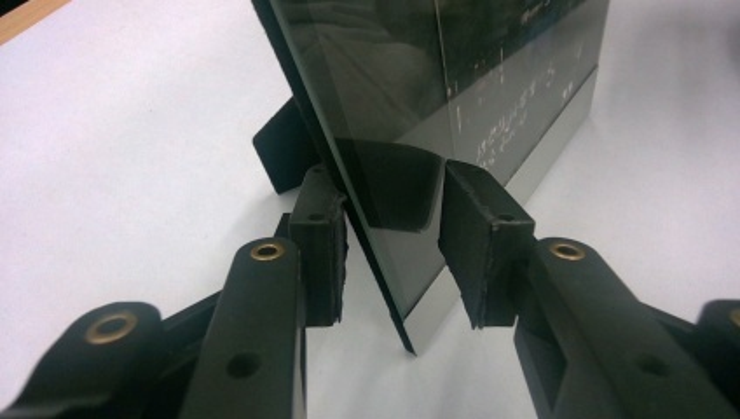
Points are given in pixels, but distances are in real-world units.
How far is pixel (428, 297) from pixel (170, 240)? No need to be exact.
The distance is about 12 cm.

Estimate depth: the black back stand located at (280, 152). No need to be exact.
Its depth is about 17 cm.

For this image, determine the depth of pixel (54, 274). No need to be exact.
16 cm.

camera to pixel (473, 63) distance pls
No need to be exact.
About 10 cm from the camera.

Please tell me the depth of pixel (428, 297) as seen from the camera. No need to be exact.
That's 12 cm.

